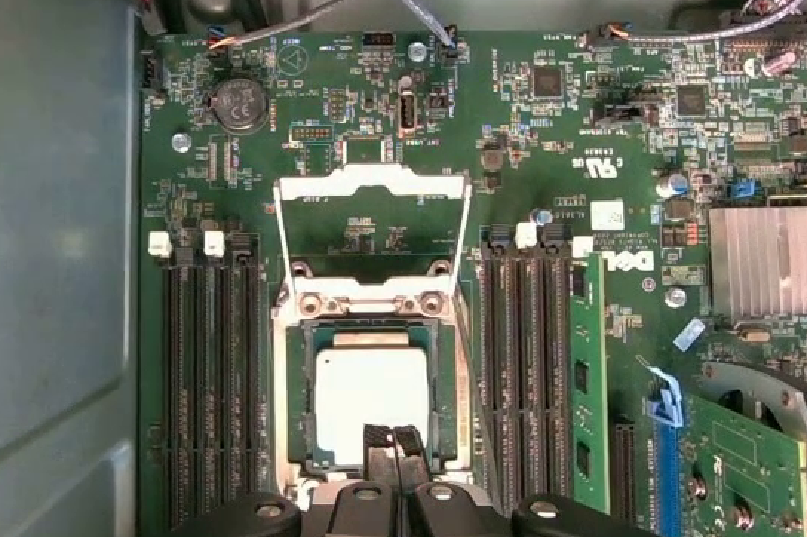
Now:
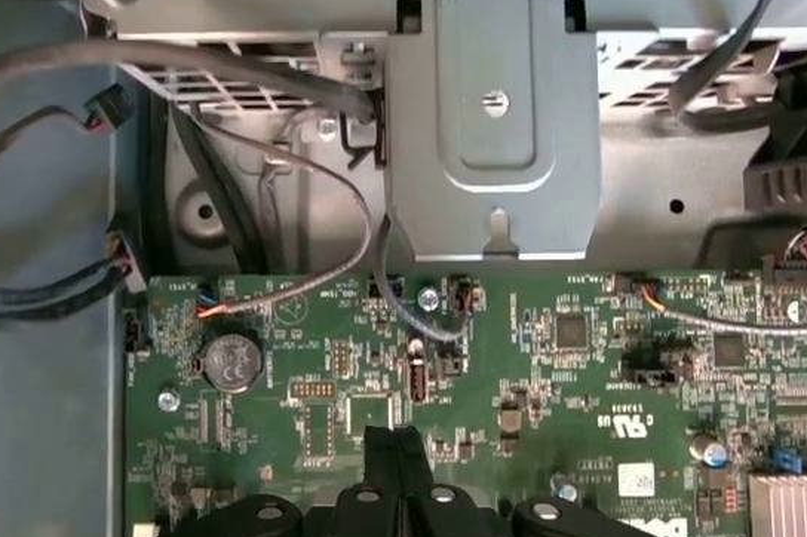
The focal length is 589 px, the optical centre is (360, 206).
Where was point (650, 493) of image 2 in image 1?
[620, 227]
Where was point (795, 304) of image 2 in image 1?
[751, 61]
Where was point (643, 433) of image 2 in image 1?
[613, 174]
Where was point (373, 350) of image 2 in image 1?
[367, 98]
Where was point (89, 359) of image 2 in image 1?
[111, 81]
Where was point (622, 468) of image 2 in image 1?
[594, 205]
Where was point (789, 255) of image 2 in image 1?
[745, 13]
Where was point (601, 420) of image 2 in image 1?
[575, 162]
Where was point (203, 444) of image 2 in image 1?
[212, 182]
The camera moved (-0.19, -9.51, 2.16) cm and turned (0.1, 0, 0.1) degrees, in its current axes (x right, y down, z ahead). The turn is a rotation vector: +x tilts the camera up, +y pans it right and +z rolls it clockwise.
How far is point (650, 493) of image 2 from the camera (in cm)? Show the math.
In image 1: (620, 227)
Lens distortion: small
With the camera's turn undone = (620, 227) rotated by (-0.1, 0, -0.1) degrees = (620, 228)
Parallax in y = 228 - 493 = -265 px
Pixels from centre = 228 - 206 = 22 px
Depth = (focal length · move down - pixels from centre · move ahead) / parallax = (589 · (-9.51) - 22 · 2.16) / (-265) = (-5601.39 - 47.52) / (-265) = -5648.91 / (-265) = 21.3 cm
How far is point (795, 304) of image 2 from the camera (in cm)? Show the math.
In image 1: (751, 61)
Lens distortion: small
With the camera's turn undone = (751, 61) rotated by (-0.1, 0, -0.1) degrees = (751, 61)
Parallax in y = 61 - 304 = -243 px
Pixels from centre = 61 - 206 = -145 px
Depth = (focal length · move down - pixels from centre · move ahead) / parallax = (589 · (-9.51) - (-145) · 2.16) / (-243) = (-5601.39 - (-313.2)) / (-243) = -5288.19 / (-243) = 21.8 cm
